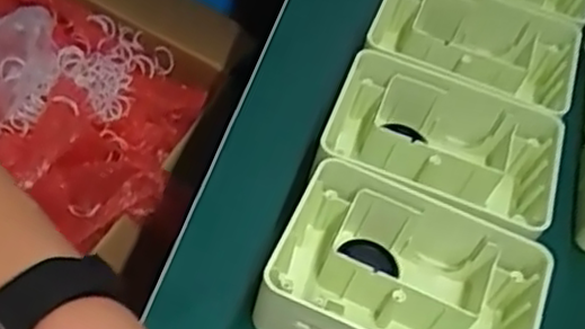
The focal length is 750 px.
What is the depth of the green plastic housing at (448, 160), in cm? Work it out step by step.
Edges: (337, 97), (557, 183)
True size ≈ 15.2 cm
Size in pixels = √((557 − 337)² + (183 − 97)²) = 236 px
Distance = focal length × true size ÷ size in pixels = 750 × 15.2 ÷ 236 = 48.3 cm
